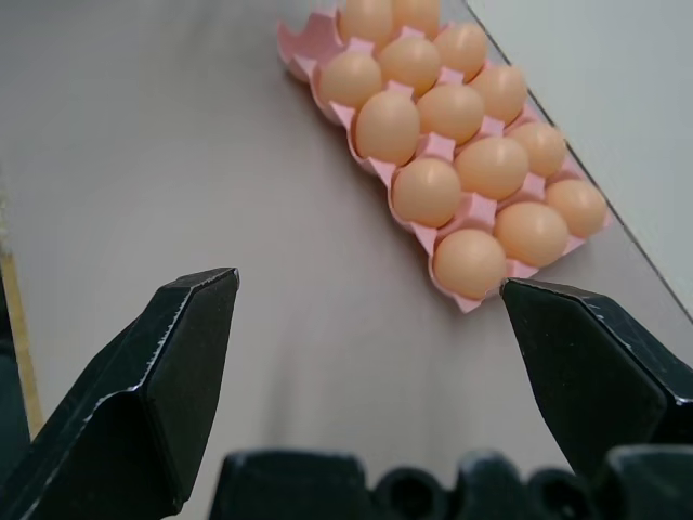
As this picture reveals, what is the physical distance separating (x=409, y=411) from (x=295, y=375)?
63 mm

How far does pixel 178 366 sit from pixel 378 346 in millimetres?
179

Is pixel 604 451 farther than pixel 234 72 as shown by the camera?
No

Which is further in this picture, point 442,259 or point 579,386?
point 442,259

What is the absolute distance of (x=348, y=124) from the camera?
25.8cm

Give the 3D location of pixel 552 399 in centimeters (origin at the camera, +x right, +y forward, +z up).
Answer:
(4.1, 8.2, -2.7)

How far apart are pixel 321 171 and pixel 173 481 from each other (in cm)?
23.7

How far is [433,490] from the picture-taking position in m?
0.056

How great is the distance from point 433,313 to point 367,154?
0.102 meters

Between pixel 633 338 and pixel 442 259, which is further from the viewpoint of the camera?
pixel 442 259

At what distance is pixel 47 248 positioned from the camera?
0.223 metres

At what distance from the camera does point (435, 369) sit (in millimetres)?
237

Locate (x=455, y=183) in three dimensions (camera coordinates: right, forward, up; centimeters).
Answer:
(6.5, 24.1, 4.3)

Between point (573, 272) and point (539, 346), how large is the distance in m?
0.236

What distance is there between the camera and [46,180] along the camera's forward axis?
0.238m

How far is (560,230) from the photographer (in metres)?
0.242

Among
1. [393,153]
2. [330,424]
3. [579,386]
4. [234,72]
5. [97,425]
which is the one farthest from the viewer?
[234,72]

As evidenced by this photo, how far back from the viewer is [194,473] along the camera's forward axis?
0.072 meters

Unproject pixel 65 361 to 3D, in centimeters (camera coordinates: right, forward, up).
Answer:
(-13.2, 20.2, -4.9)

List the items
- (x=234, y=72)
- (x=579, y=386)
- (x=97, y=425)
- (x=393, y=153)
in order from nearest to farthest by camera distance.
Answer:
(x=97, y=425)
(x=579, y=386)
(x=393, y=153)
(x=234, y=72)

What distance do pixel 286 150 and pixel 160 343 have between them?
0.780ft

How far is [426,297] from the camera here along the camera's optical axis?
0.258m

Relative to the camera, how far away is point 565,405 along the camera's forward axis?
7.8 cm
